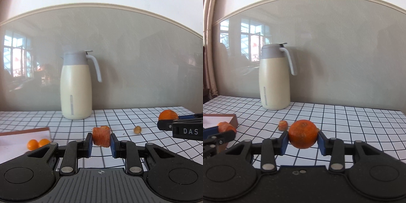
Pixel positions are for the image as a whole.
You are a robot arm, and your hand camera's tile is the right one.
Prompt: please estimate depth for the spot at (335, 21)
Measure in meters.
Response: 0.431 meters

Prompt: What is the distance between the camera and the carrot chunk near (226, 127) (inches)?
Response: 6.4 inches

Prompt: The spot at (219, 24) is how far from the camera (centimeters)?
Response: 53.1 centimeters

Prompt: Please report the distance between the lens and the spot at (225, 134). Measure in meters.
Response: 0.146 meters

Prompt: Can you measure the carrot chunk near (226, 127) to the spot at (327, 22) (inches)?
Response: 21.7 inches

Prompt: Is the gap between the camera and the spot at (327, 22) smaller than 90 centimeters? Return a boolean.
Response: true

